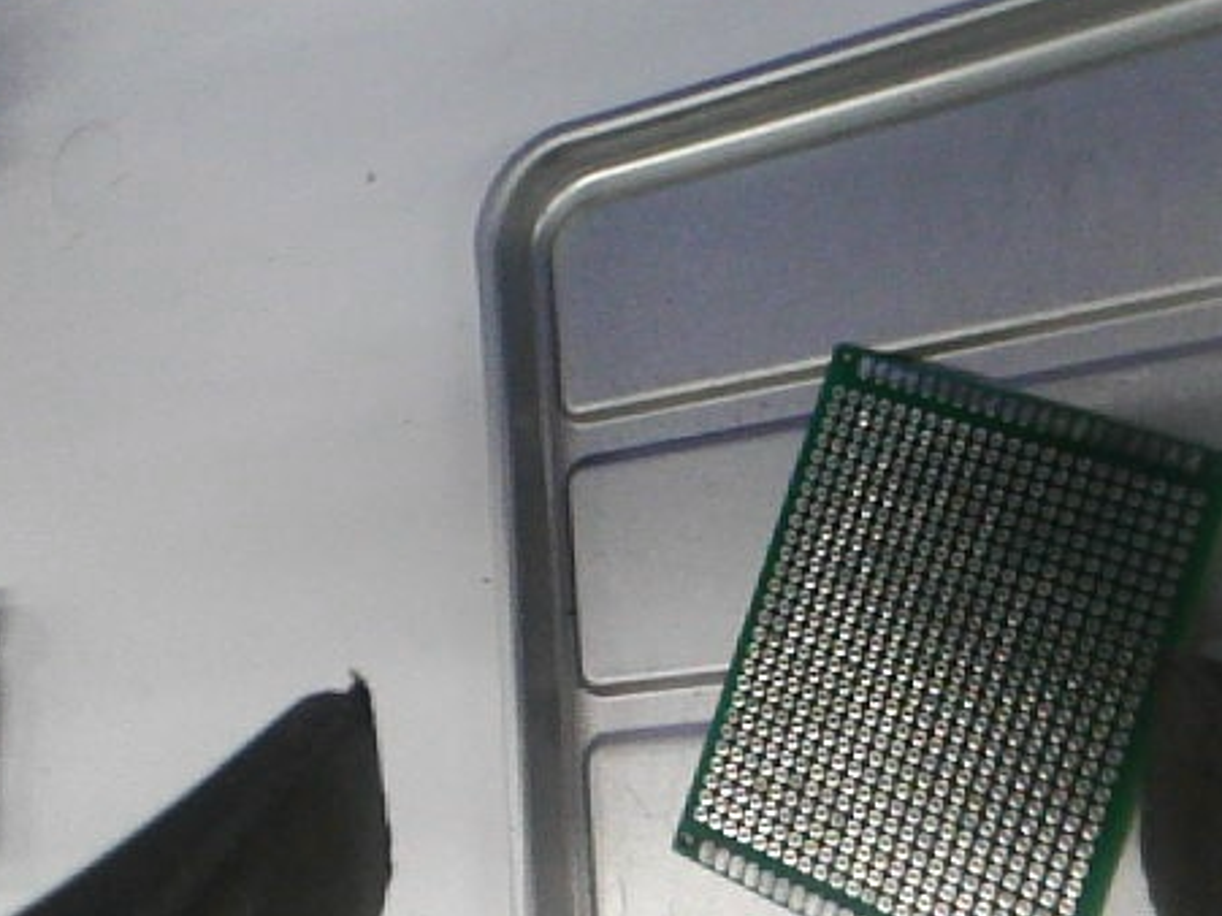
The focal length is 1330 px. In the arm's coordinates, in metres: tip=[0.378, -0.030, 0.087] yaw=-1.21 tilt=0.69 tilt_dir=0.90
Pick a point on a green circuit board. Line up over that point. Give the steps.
Green circuit board: pixel (982, 578)
Where the gripper would land: (993, 748)
Offset right in the image ≈ 0.000 m
Offset up in the image ≈ 0.023 m
Image right, in the arm's axes = (cos(yaw), sin(yaw)) = (cos(-1.21), sin(-1.21)) = (0.353, -0.936)
Image up, in the arm's axes = (-sin(yaw), cos(yaw)) = (0.936, 0.353)
Move = offset right * image right + offset up * image up = 0.000 * (0.353, -0.936) + 0.023 * (0.936, 0.353) = (0.022, 0.008) m
New position = tip + move = (0.378, -0.030) + (0.022, 0.008) = (0.400, -0.022) m
Distance to move = sqrt(0.022^2 + 0.008^2) = 0.023 m
Lined up to begin with (within 0.02 m)? 0.023 >= 0.02, so no
